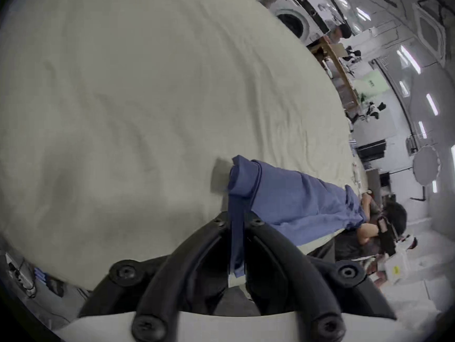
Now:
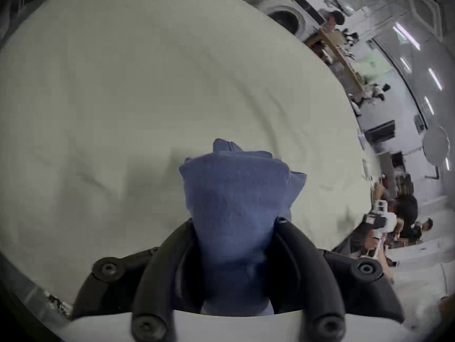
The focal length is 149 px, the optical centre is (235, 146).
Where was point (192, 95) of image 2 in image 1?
[175, 24]
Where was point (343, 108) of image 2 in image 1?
[337, 109]
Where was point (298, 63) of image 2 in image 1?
[296, 52]
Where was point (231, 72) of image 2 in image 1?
[223, 25]
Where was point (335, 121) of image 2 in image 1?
[328, 114]
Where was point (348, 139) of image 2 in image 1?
[339, 137]
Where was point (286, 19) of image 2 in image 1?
[294, 24]
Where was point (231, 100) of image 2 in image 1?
[216, 41]
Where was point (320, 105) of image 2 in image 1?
[314, 92]
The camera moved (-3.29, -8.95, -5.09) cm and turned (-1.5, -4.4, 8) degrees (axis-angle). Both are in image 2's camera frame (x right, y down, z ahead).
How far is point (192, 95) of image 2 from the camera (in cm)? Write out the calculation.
In image 1: (175, 24)
Lens distortion: too large to triangulate
Depth ≈ 21.0 cm
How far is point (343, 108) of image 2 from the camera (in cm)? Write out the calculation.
In image 1: (337, 109)
Lens distortion: too large to triangulate
Depth ≈ 71.0 cm
